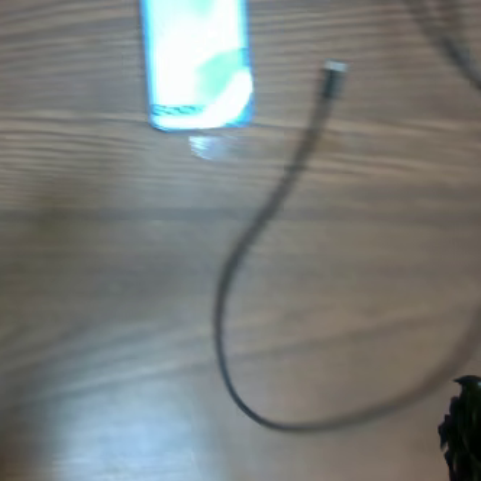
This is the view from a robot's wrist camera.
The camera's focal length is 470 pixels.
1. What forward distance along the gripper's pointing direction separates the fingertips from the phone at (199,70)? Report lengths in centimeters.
30.8cm
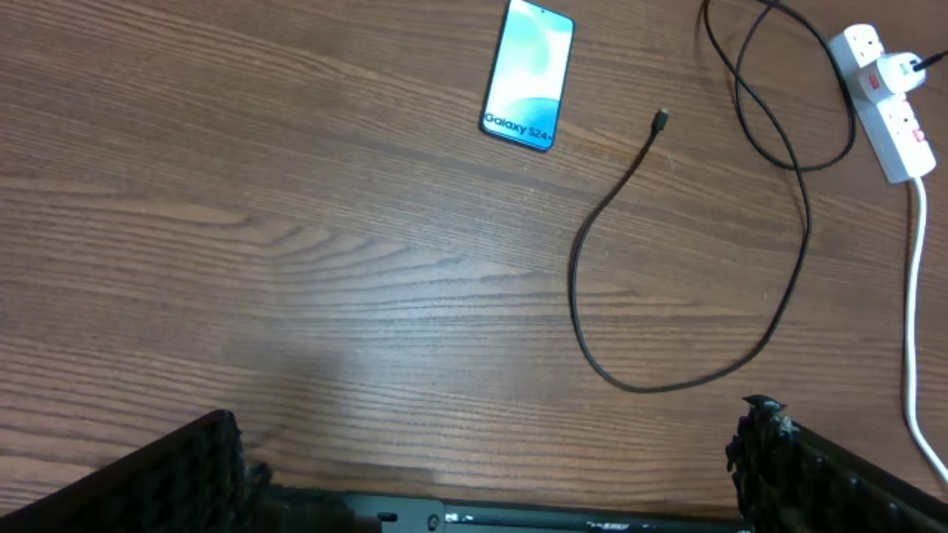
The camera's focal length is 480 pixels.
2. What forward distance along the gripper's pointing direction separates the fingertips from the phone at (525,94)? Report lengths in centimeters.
43.2cm
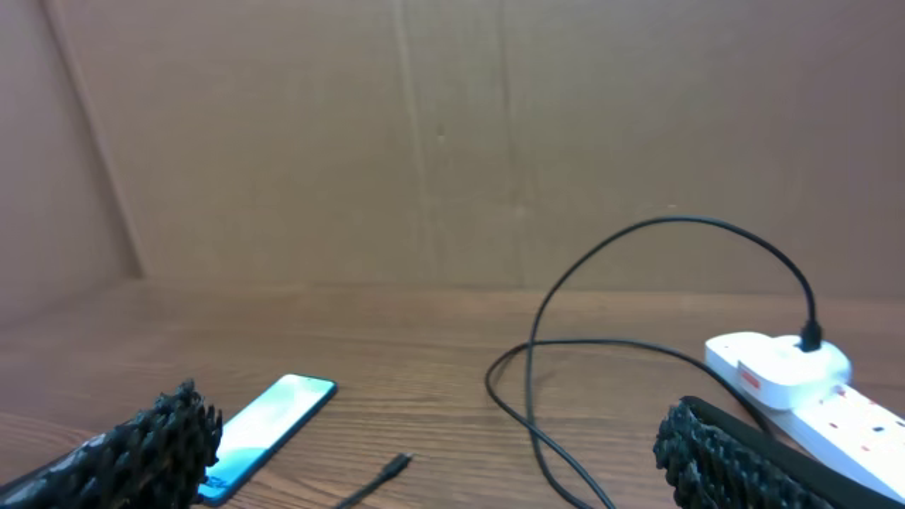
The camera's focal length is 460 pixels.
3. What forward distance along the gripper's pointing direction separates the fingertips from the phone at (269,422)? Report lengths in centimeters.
26.3cm
